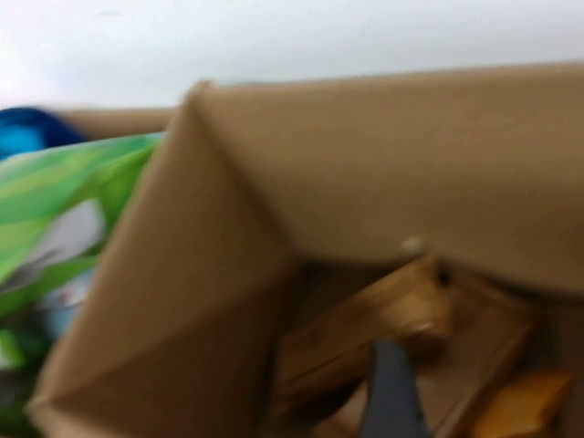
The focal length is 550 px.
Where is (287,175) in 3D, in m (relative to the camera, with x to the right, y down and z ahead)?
(-0.001, -0.030, 0.299)

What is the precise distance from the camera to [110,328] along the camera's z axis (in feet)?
0.758

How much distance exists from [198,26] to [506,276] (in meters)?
0.222

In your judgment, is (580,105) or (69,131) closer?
(580,105)

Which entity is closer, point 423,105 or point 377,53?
point 423,105

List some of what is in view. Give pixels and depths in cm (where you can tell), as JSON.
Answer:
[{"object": "brown packet", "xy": [365, 320], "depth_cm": 29.0}, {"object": "small orange snack", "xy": [515, 405]}]

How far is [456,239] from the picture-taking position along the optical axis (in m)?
0.307

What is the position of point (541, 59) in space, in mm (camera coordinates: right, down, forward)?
(107, -73, 238)

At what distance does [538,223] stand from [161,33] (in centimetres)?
22.2

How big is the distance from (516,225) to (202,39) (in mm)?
191

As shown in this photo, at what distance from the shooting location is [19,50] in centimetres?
36.0

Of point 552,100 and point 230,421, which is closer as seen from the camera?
point 552,100

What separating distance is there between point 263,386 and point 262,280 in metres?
0.063

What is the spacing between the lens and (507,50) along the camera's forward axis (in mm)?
241

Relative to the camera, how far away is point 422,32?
0.248 meters

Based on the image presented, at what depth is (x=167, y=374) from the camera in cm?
25.8

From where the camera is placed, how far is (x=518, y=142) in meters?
0.239

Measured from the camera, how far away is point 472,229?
11.67 inches
